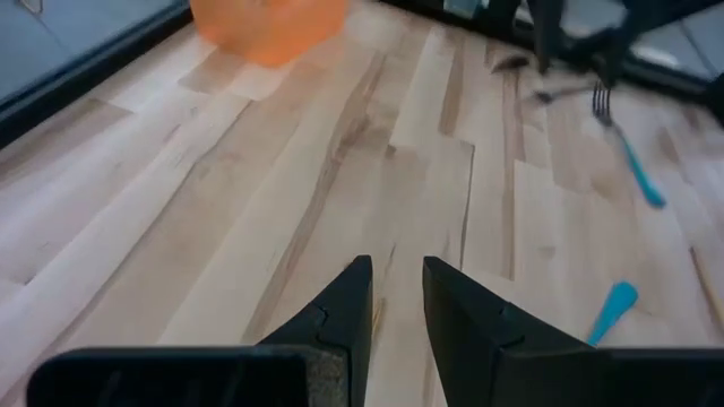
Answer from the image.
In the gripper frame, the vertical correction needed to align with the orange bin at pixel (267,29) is 3.8 in up.
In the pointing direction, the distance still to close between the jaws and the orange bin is 12.1 in.
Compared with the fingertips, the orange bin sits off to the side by 4.3 in left.
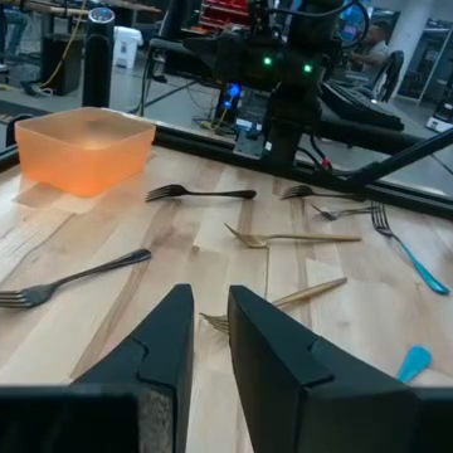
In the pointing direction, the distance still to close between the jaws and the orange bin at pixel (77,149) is 15.9 in.
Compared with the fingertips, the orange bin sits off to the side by 5.1 in left.
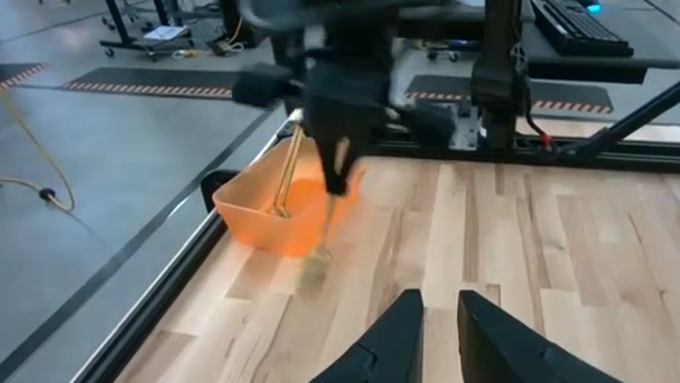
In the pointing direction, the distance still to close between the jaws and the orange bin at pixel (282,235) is 14.7 in.
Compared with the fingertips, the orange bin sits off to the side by 6.1 in left.
